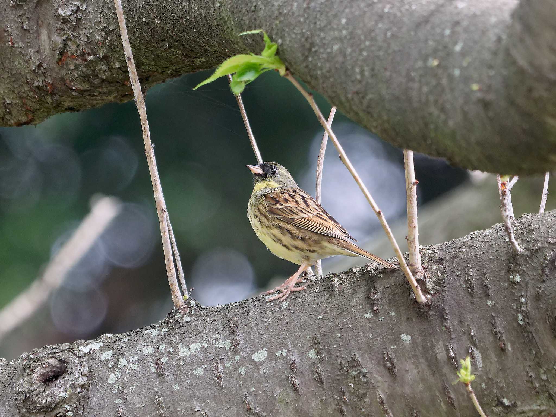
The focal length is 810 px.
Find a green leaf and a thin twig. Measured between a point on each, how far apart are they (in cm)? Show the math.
Green leaf: pixel (249, 65), depth ≈ 61.6 cm
Thin twig: pixel (362, 189), depth ≈ 64.8 cm
Difference in the image plane ≈ 13.0 cm
Depth difference = 64.8 − 61.6 = 3.2 cm
Straight-line distance = √(difference in the image plane² + depth difference²) = √(13.0² + 3.2²) = 13.4 cm
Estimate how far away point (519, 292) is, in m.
0.68
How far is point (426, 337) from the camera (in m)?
0.69
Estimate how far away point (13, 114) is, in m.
0.90
